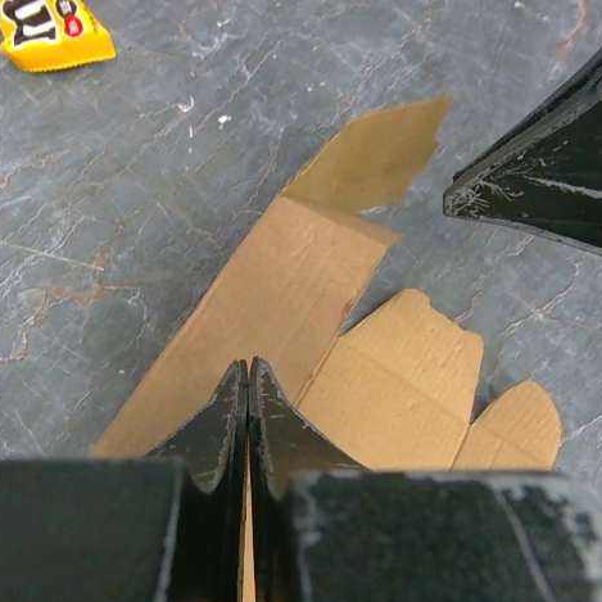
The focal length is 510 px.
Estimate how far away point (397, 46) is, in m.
0.356
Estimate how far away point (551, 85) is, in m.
0.371
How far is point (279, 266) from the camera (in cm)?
18.9
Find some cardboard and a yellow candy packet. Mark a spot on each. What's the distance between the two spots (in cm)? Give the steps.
Cardboard: pixel (385, 388), depth ≈ 28.0 cm
Yellow candy packet: pixel (49, 35), depth ≈ 28.6 cm
Gap in the image plane ≈ 27.7 cm
Depth gap = 28.6 - 28.0 = 0.6 cm
Total distance = √(gap in the image plane² + depth gap²) = √(27.7² + 0.6²) = 27.7 cm
